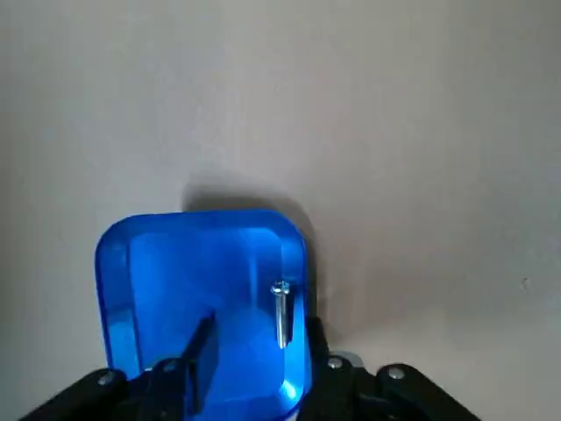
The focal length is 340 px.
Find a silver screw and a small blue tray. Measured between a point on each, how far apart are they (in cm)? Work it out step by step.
Silver screw: pixel (281, 287), depth ~ 14.6 cm
Small blue tray: pixel (172, 269), depth ~ 15.1 cm
Offset in the image plane ~ 4.9 cm
Depth offset = 15.1 - 14.6 = 0.5 cm
Straight-line distance = sqrt(offset in the image plane**2 + depth offset**2) = sqrt(4.9**2 + 0.5**2) = 4.9 cm
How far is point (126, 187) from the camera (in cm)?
17.3
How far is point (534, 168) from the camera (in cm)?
12.4
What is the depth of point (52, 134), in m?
0.179
